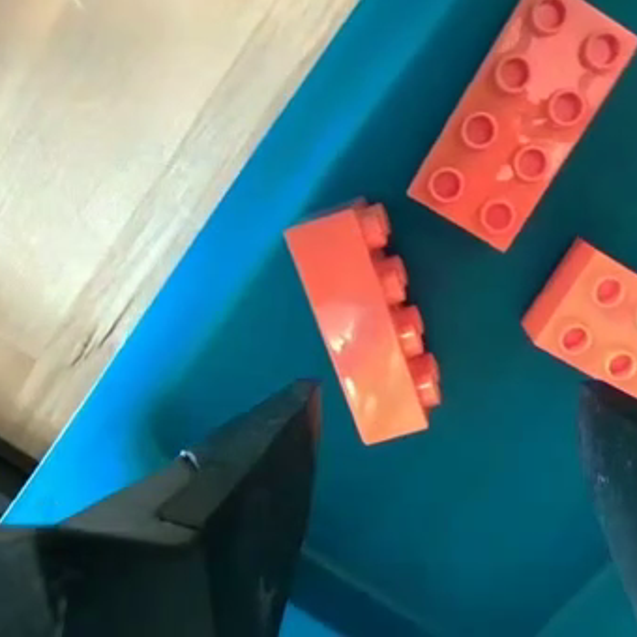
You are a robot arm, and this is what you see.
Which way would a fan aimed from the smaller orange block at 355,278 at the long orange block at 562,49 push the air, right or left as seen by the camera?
right
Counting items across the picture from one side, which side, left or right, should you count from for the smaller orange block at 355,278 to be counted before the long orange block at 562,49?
left
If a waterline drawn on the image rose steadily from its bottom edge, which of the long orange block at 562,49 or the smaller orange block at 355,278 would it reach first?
the smaller orange block
